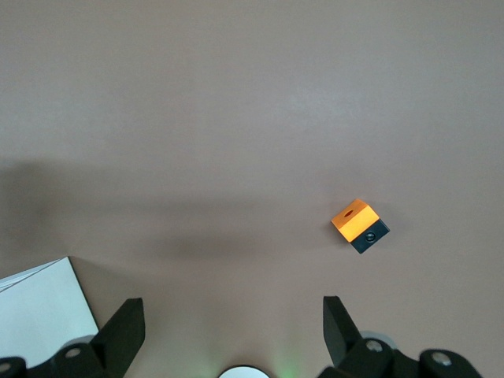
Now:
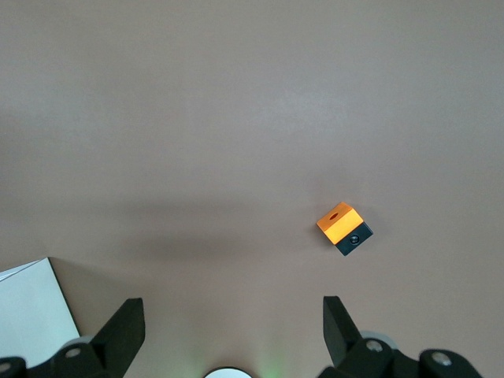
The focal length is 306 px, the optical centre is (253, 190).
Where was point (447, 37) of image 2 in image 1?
[466, 24]
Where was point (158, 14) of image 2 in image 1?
[169, 15]
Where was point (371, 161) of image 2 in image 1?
[386, 156]
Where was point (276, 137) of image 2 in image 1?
[289, 134]
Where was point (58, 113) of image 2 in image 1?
[74, 116]
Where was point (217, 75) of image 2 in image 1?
[228, 73]
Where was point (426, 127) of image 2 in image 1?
[444, 120]
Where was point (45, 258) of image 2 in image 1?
[65, 257]
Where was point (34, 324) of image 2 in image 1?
[56, 321]
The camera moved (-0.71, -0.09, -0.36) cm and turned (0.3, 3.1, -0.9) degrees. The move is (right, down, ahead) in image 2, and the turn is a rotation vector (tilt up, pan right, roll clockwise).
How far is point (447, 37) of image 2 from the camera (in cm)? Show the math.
Same point in image 1: (466, 24)
Lens distortion: small
With the camera's turn undone = (466, 24) rotated by (-0.3, -3.1, 0.9) degrees = (444, 35)
Disparity in x = 444 − 447 = -3 px, too small to triangulate
Depth by eye ≈ 59.7 cm
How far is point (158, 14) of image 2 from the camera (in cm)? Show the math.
Same point in image 1: (169, 15)
Lens distortion: small
With the camera's turn undone = (169, 15) rotated by (-0.3, -3.1, 0.9) degrees = (154, 13)
Disparity in x = 154 − 158 = -4 px, too small to triangulate
Depth by eye ≈ 59.3 cm
